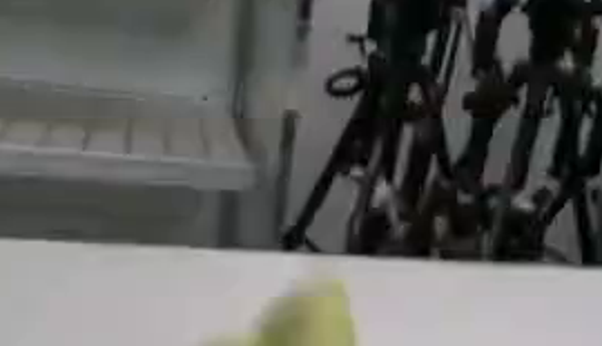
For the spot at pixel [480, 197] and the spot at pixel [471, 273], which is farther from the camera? spot at pixel [480, 197]
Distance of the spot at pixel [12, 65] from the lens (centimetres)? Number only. 130
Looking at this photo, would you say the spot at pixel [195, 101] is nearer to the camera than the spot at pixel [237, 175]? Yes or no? no
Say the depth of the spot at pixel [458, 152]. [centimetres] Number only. 136
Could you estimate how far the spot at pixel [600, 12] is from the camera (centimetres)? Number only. 137
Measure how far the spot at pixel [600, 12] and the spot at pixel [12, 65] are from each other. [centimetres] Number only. 107
